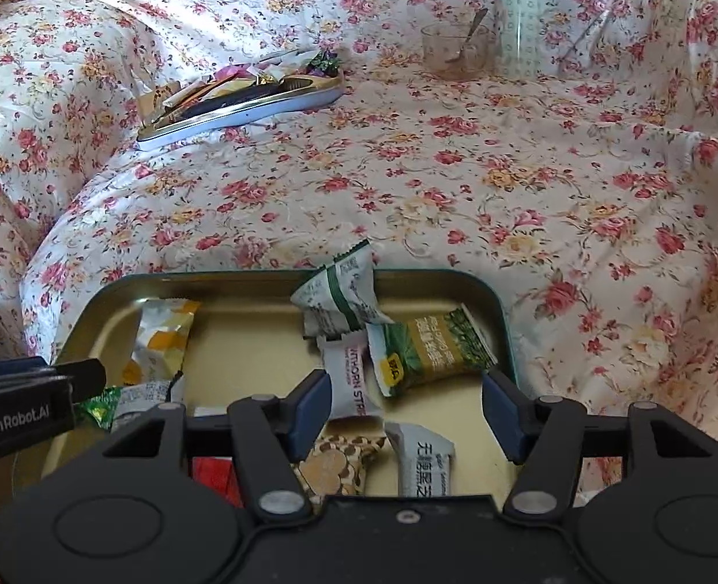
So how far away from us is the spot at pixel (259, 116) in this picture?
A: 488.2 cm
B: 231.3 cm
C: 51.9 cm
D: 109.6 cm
C: 51.9 cm
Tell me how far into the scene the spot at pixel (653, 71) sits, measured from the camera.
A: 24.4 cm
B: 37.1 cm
B: 37.1 cm
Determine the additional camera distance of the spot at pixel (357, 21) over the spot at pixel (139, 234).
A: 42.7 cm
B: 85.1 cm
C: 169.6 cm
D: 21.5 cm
D: 21.5 cm
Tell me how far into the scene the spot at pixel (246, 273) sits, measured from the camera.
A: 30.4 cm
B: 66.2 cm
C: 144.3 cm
A: 30.4 cm
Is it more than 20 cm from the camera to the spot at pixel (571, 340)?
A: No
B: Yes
B: Yes
